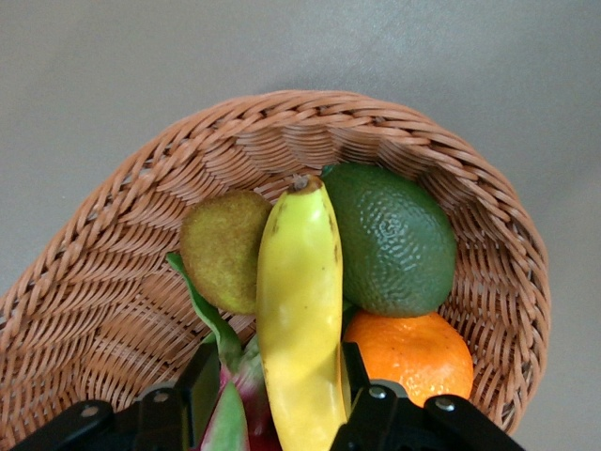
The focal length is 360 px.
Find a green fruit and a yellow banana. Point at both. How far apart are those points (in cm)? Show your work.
Green fruit: at (397, 237), depth ~ 15.8 cm
Yellow banana: at (299, 277), depth ~ 14.4 cm
Gap in the image plane ~ 4.5 cm
Depth gap = 15.8 - 14.4 = 1.4 cm
Total distance = sqrt(gap in the image plane**2 + depth gap**2) = sqrt(4.5**2 + 1.4**2) = 4.7 cm
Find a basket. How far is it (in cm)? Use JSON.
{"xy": [100, 324], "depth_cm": 23.0}
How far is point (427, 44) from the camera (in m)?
0.21
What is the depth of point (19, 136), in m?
0.22
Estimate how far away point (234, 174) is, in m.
0.19
